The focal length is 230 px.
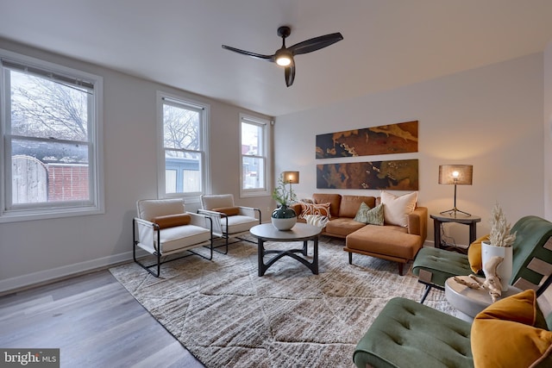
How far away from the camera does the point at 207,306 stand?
2.13m

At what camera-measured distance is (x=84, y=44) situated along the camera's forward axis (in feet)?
8.39

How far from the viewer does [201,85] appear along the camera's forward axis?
3738 millimetres

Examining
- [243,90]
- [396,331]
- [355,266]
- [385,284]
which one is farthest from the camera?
[243,90]

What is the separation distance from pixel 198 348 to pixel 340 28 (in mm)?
3079

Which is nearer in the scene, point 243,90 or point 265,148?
point 243,90

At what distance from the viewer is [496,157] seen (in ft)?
10.5

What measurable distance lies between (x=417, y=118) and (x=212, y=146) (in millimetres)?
3645

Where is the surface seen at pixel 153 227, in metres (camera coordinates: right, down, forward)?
(-1.46, 0.52, 2.74)

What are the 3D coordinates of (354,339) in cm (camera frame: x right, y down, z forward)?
(57, 114, 167)

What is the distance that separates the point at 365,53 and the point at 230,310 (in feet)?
10.5

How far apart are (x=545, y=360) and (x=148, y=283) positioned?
2.99 meters

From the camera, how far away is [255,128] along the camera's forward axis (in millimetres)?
5492

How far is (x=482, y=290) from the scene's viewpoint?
4.47ft

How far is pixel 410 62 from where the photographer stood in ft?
9.89

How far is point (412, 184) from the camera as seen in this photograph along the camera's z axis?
383 cm

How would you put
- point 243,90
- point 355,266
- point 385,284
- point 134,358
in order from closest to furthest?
point 134,358
point 385,284
point 355,266
point 243,90

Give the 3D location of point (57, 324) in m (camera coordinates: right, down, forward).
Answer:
(-1.81, 1.16, 1.89)

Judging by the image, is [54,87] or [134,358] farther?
[54,87]

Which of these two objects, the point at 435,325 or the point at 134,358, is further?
the point at 134,358

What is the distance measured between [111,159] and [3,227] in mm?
1270

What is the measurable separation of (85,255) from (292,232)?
8.81 feet

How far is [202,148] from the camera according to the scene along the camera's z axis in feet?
14.1
